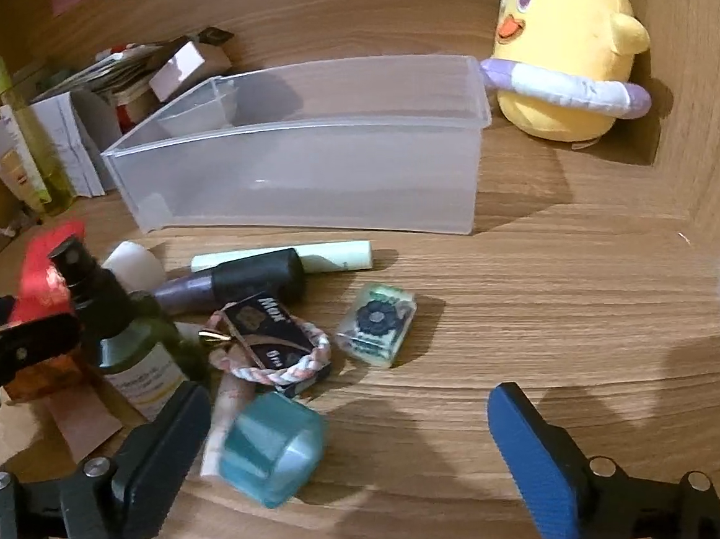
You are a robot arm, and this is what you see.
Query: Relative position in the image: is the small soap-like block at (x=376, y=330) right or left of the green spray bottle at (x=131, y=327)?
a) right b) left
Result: a
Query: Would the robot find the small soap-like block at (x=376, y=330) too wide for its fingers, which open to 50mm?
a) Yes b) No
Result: b
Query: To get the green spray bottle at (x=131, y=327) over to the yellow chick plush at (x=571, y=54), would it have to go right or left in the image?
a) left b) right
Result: b
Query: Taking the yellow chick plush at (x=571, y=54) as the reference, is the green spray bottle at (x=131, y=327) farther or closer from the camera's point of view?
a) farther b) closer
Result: b
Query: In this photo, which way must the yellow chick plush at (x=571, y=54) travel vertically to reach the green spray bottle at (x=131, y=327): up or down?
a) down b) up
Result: a
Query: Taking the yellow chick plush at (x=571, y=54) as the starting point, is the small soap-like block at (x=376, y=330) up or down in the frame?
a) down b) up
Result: a
